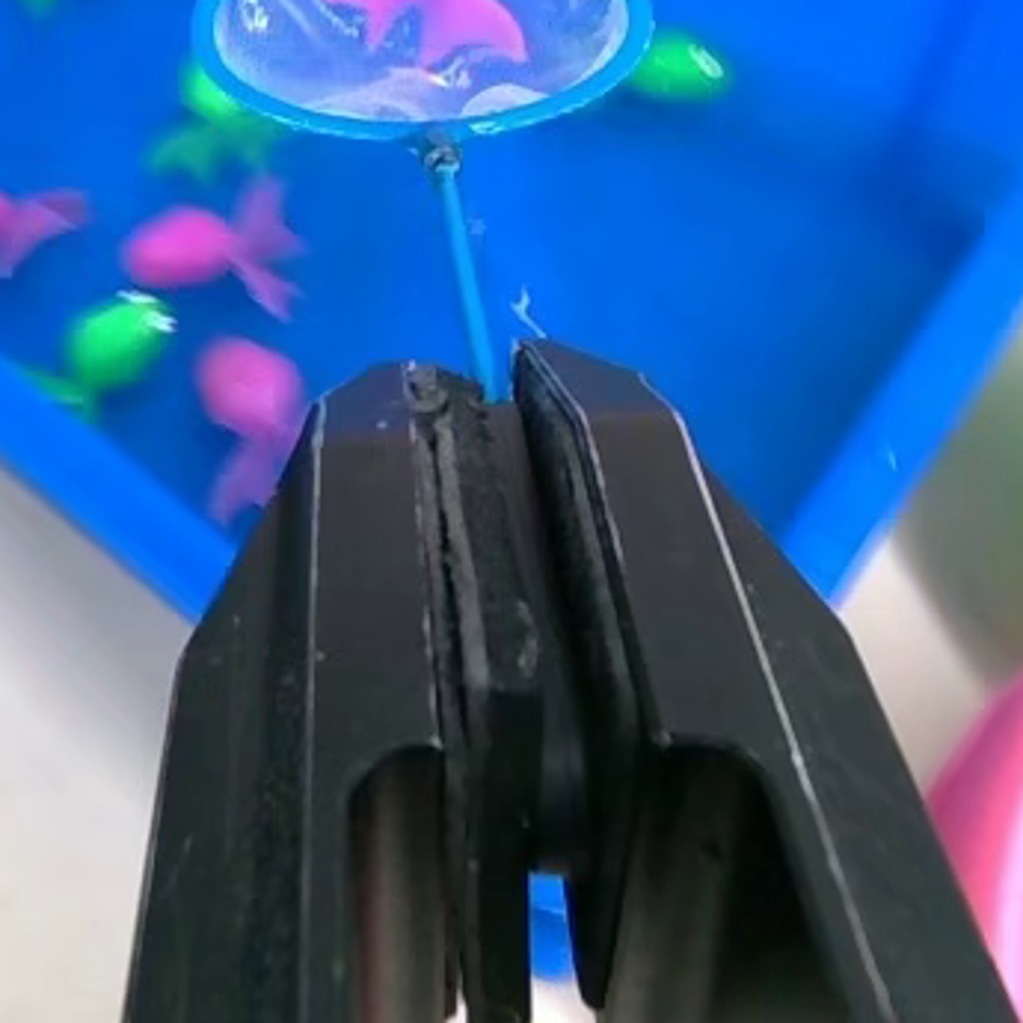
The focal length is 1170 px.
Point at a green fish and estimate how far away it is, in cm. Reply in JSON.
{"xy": [114, 339], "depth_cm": 23.7}
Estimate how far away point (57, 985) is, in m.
0.20
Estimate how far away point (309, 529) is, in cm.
6.5
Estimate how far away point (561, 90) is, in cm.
18.5
